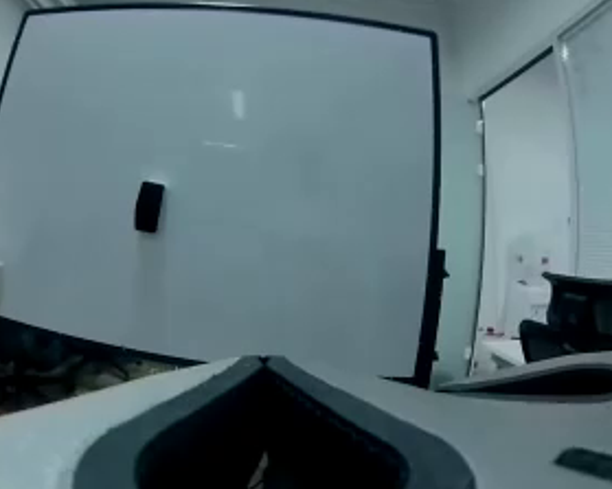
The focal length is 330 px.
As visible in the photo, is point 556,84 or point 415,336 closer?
point 415,336

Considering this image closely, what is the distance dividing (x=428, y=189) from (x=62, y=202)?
0.873 meters

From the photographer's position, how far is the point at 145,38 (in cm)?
66.2

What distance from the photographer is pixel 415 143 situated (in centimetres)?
75.4

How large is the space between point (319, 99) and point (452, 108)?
2.181 meters

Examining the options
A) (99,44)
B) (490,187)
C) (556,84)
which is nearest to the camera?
(99,44)

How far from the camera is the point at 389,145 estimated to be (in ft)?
2.446

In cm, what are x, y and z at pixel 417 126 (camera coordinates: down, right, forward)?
(-27.8, 27.4, 75.4)

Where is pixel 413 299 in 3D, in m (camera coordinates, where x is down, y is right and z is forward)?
(0.129, 0.248, 0.764)

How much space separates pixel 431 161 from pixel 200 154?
1.770 ft

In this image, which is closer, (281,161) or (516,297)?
(281,161)

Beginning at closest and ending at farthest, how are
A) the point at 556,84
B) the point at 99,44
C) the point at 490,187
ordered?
the point at 99,44 < the point at 556,84 < the point at 490,187

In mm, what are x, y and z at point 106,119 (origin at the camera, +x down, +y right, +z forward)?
(-291, -472, 660)

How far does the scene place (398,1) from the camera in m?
2.460

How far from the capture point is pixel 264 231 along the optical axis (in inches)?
28.17

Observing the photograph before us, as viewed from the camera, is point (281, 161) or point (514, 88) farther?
point (514, 88)

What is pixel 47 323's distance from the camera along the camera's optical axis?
0.660 m

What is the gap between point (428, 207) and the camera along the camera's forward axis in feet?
2.504

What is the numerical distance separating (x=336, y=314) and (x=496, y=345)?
1.028 metres

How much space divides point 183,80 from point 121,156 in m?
0.234

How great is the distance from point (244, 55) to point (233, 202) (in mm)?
358

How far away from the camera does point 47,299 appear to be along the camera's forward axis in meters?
0.658

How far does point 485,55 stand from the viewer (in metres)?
2.163
